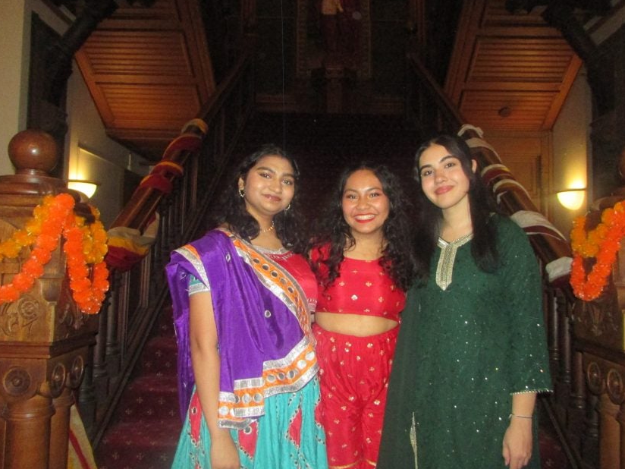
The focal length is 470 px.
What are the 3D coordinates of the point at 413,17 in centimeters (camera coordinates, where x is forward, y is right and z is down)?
(722, 158, -338)

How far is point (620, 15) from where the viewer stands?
12.8 ft

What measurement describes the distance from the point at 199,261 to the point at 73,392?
780mm

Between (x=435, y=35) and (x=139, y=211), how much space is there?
506 centimetres

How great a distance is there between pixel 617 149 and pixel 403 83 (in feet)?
13.3

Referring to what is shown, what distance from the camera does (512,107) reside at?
577 cm

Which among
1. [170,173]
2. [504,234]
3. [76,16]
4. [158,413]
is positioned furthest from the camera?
[76,16]

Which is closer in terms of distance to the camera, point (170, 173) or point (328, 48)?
point (170, 173)

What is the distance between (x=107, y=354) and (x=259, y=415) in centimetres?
129

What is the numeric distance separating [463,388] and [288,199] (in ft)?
2.48

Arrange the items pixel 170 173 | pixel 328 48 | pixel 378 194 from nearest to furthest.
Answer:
pixel 378 194, pixel 170 173, pixel 328 48

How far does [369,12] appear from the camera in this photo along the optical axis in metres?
7.39

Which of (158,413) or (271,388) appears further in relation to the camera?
(158,413)

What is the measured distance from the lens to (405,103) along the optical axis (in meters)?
6.68

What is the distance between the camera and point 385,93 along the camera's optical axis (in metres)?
7.54

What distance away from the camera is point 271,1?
7.63 m

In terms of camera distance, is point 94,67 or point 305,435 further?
point 94,67

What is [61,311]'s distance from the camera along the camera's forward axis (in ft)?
4.77

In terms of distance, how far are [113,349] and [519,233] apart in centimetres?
190

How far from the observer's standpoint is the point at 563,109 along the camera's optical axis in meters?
5.65

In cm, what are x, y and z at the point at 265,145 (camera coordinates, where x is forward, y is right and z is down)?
(156, -15, -29)

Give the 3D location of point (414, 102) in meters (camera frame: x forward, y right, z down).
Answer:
(6.30, 1.38, -1.79)

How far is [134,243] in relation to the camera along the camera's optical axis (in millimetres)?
2194
